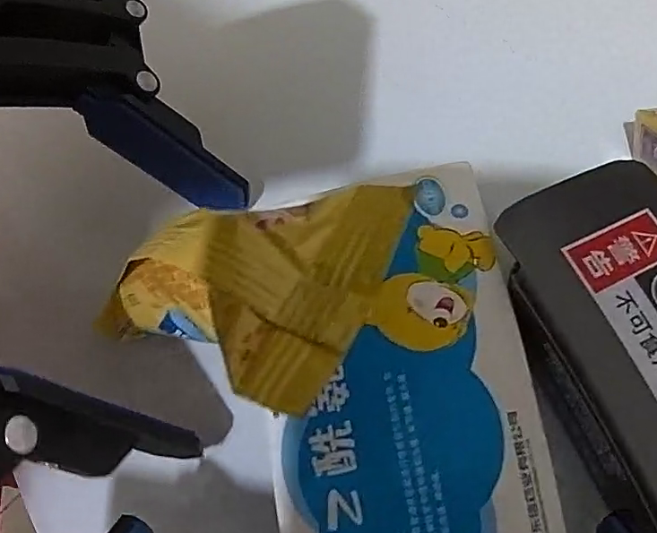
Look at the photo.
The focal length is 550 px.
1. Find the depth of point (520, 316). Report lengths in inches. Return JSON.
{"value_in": 4.9}
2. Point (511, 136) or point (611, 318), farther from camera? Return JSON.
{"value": "point (511, 136)"}
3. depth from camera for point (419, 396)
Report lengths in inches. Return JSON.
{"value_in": 4.5}
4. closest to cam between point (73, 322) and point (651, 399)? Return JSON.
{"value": "point (651, 399)"}
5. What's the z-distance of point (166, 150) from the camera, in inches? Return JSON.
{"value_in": 5.9}
